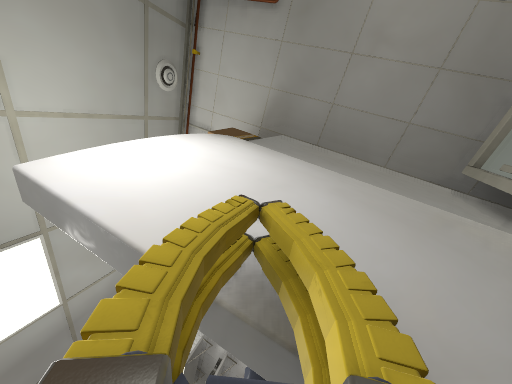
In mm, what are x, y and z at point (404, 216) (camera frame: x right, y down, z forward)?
(240, 40, 311)

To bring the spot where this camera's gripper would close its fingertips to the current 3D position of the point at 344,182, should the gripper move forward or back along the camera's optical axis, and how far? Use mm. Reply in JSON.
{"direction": "forward", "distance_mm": 270}

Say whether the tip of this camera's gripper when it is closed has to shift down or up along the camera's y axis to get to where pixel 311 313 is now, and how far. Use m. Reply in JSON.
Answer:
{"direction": "down", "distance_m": 0.035}

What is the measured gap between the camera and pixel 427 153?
3.297 feet

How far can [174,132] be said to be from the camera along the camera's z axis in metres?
1.57

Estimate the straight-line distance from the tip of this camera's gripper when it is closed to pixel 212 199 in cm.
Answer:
10.1

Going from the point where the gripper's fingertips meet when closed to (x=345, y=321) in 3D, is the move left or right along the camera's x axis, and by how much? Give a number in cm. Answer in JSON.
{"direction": "right", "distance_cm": 2.9}

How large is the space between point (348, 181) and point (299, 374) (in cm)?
39.2

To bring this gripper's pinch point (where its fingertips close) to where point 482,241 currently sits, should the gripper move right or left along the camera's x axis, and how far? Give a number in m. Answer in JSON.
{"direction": "right", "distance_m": 0.352}

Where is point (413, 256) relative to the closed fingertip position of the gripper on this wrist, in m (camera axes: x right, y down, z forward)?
(0.177, 0.047, 0.071)

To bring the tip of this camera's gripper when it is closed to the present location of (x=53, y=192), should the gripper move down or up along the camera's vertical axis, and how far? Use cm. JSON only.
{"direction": "up", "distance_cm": 2.5}

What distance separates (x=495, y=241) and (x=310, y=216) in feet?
1.11

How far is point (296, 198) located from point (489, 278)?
0.23m

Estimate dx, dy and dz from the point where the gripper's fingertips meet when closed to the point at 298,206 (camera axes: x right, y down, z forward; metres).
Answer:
(0.056, -0.006, 0.111)

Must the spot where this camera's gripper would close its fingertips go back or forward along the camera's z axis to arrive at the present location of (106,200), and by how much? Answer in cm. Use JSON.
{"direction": "forward", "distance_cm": 5.2}

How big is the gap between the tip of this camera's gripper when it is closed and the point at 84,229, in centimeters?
17.3

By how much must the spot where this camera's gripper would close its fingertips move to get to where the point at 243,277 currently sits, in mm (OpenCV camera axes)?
(-10, 43, 9)

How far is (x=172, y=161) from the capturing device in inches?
11.46

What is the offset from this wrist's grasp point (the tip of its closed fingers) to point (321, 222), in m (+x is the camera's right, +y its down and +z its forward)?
(0.080, 0.012, 0.090)

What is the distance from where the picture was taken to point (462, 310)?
166mm
